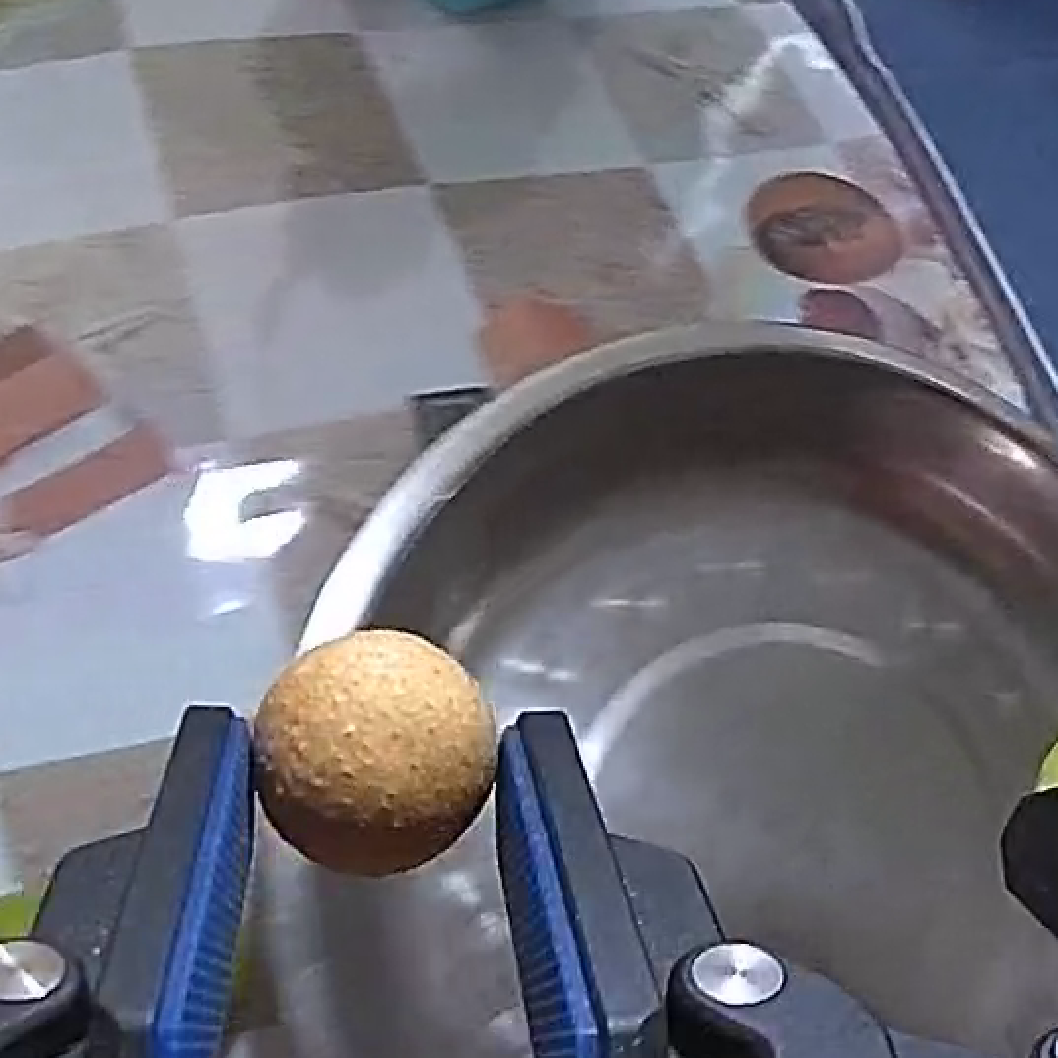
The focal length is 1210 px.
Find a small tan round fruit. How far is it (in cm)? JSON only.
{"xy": [365, 729], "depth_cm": 11.5}
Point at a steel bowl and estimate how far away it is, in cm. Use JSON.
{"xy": [814, 597], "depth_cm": 27.1}
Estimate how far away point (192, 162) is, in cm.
30.3
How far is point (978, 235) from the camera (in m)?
0.34
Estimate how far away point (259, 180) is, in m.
0.30
